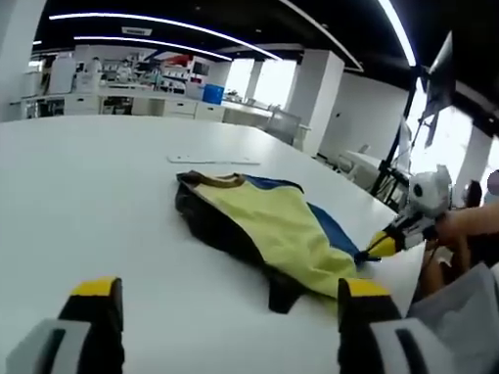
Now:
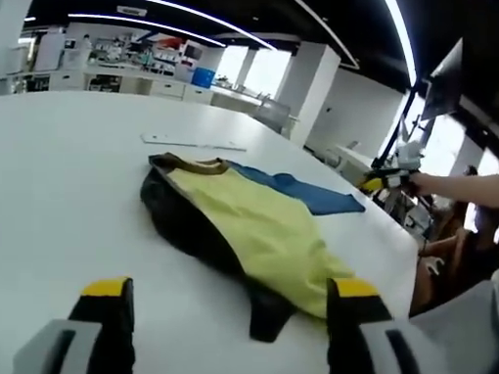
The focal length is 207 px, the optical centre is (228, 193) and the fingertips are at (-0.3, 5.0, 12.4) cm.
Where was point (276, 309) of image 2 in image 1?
[289, 287]
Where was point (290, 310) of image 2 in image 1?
[301, 290]
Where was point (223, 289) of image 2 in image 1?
[246, 274]
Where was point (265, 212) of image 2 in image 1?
[277, 215]
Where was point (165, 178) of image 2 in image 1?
[193, 192]
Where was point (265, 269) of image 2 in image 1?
[280, 259]
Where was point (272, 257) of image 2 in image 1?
[285, 249]
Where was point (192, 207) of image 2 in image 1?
[220, 213]
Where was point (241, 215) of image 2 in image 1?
[257, 218]
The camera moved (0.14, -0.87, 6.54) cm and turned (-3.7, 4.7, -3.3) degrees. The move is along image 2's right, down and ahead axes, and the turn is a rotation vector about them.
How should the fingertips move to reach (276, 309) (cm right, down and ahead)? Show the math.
In image 1: (289, 287)
Lens distortion: too large to triangulate
Estimated depth ≈ 17.5 cm
Right of the camera ≈ 4.6 cm
Down from the camera ≈ 11.3 cm
From the fingertips = (right, down, depth) - fingertips = (4.6, 11.3, 17.5) - (-0.3, 5.0, 12.4) = (4.9, 6.3, 5.1) cm
Between the fingers? no
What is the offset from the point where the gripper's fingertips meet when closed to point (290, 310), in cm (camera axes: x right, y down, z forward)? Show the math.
In image 1: (301, 290)
Lens distortion: too large to triangulate
Estimated depth ≈ 18.2 cm
Right of the camera ≈ 6.3 cm
Down from the camera ≈ 12.1 cm
From the fingertips = (right, down, depth) - fingertips = (6.3, 12.1, 18.2) - (-0.3, 5.0, 12.4) = (6.6, 7.1, 5.8) cm
Between the fingers? no
